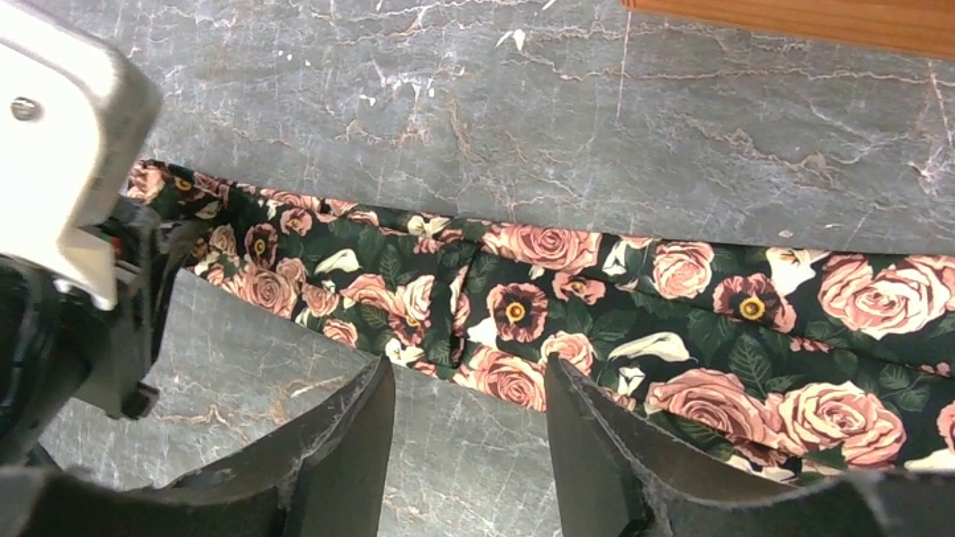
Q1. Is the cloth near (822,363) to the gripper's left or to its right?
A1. Right.

